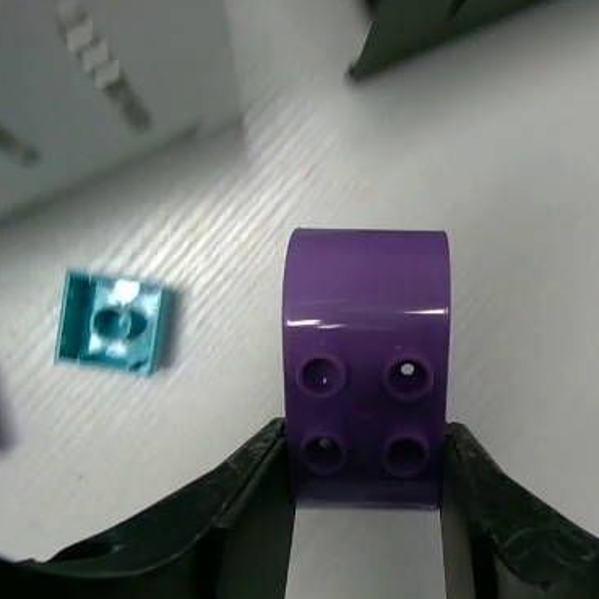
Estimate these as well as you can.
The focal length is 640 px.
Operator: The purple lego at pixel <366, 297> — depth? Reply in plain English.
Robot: I'd estimate 4.7 inches.
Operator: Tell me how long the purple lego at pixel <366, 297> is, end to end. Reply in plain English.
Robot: About 2.2 inches, I think.
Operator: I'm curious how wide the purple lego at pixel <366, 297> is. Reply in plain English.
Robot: Approximately 1.2 inches.
